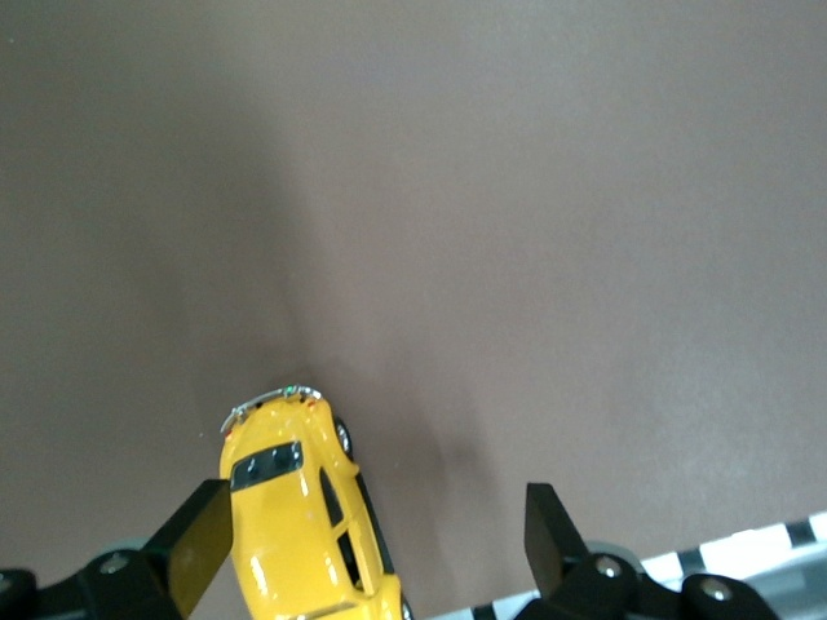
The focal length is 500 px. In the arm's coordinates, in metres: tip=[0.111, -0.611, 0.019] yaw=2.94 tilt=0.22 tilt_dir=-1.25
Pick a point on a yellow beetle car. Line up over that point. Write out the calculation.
Yellow beetle car: at (312, 558)
Spot straight below the gripper: (396, 472)
Gap right in the picture ≈ -0.022 m
Gap up in the picture ≈ -0.019 m
Picture right, in the arm's axes = (cos(yaw), sin(yaw)) = (cos(2.94), sin(2.94)) = (-0.980, 0.200)
Picture up, in the arm's axes = (-sin(yaw), cos(yaw)) = (-0.200, -0.980)
Move = gap right * picture right + gap up * picture up = -0.022 * (-0.980, 0.200) + (-0.019) * (-0.200, -0.980) = (0.025, 0.014) m
Target = tip + move = (0.111, -0.611) + (0.025, 0.014) = (0.136, -0.597) m
Length of the move = sqrt(0.025^2 + 0.014^2) = 0.029 m
Already lined up (within 0.02 m)? 0.029 >= 0.02, so no
